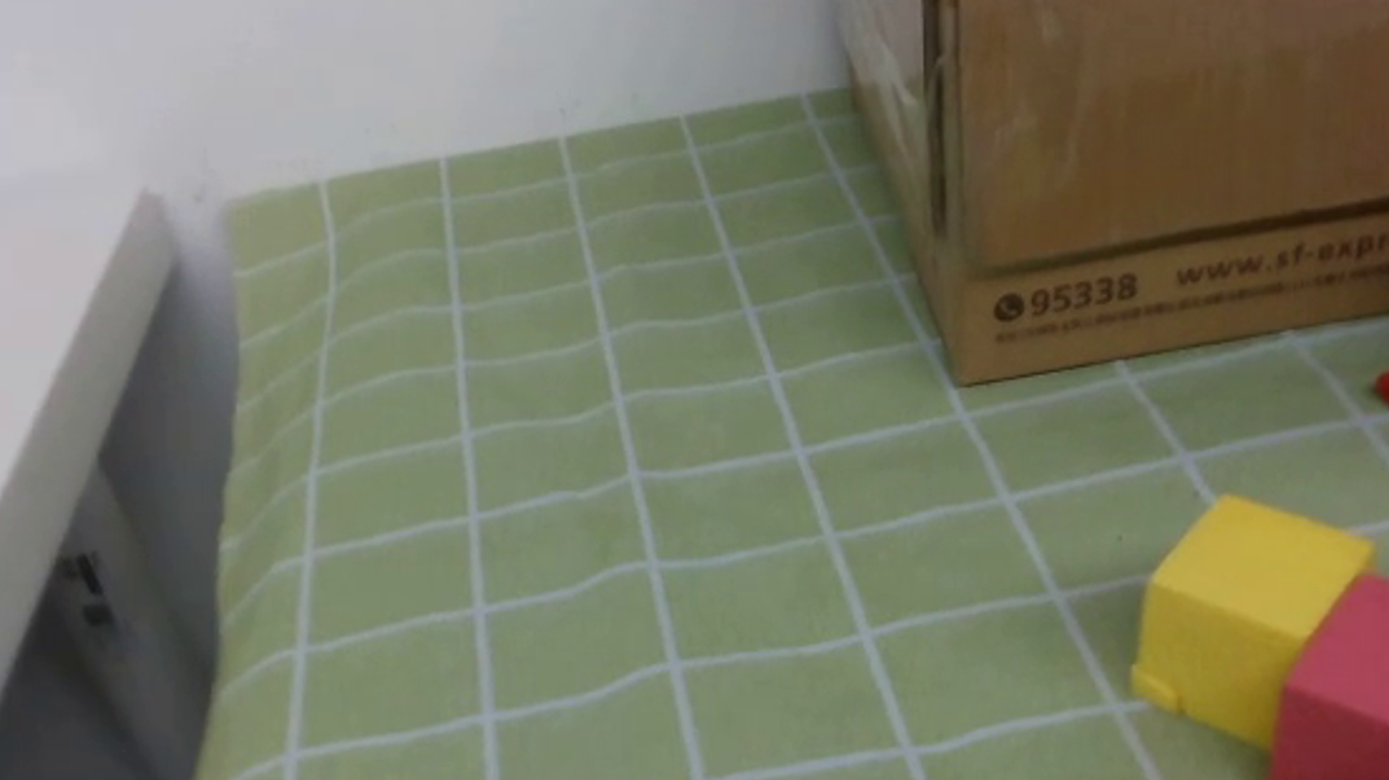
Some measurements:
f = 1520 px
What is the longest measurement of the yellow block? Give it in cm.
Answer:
5.0 cm
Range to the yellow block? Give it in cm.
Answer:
32.0 cm
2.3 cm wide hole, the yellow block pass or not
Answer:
no
